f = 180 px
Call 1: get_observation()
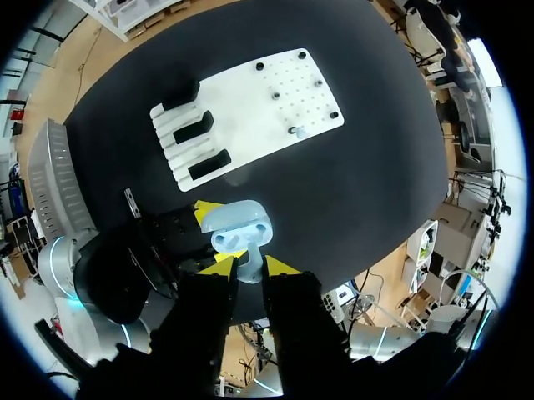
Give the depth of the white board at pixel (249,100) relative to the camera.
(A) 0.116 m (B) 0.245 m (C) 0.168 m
B
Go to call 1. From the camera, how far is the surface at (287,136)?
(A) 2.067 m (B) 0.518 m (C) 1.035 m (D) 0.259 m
D
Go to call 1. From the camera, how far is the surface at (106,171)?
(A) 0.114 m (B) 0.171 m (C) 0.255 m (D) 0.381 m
C
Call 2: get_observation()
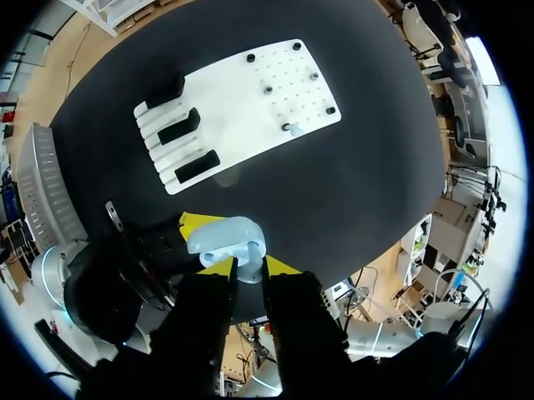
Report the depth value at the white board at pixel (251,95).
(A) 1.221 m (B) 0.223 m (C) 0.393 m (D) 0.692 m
B
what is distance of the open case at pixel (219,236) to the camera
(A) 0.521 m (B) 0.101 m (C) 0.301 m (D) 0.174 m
B
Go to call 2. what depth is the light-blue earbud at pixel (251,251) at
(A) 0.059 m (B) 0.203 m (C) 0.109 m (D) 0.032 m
C
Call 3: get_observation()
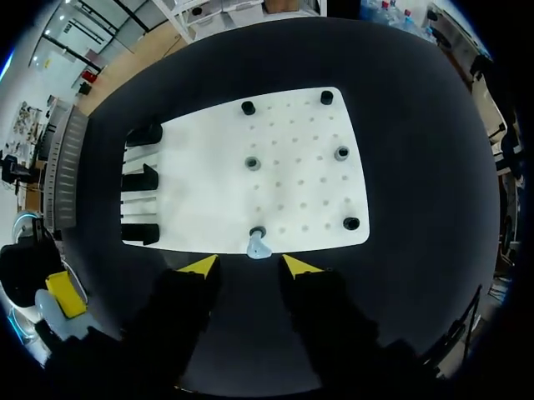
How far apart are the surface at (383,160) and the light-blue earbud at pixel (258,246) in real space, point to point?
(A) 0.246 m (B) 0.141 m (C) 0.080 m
B
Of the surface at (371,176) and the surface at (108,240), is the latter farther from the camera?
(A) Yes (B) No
A
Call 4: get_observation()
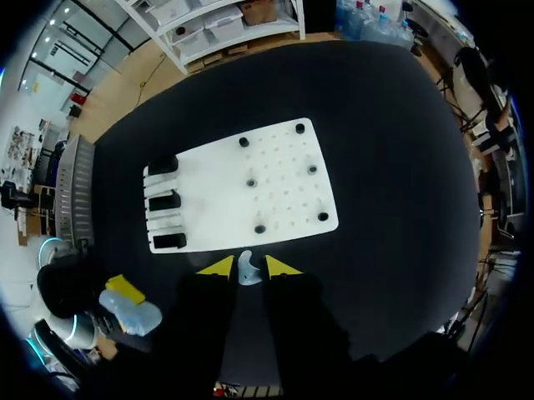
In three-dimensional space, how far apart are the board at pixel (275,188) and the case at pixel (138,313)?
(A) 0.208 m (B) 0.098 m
A
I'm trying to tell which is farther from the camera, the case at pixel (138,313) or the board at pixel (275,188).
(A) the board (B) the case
A
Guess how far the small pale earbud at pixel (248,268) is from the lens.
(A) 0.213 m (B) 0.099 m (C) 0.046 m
B
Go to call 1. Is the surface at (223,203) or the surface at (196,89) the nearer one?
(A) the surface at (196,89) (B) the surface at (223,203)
A
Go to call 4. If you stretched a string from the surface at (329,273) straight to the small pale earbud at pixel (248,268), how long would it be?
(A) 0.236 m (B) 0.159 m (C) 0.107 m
B
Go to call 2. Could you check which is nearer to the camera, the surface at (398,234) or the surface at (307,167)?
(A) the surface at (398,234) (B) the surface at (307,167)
B
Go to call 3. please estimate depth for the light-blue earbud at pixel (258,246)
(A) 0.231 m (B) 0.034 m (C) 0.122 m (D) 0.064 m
C
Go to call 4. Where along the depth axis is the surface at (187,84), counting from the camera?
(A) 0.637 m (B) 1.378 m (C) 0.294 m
C
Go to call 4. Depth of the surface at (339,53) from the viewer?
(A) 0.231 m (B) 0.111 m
A
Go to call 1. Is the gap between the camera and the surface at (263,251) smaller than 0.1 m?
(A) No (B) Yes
A
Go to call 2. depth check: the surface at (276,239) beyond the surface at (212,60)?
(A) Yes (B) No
A
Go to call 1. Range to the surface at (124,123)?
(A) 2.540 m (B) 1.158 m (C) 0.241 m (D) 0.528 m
C
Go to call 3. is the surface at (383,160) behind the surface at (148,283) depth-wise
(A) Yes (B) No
B
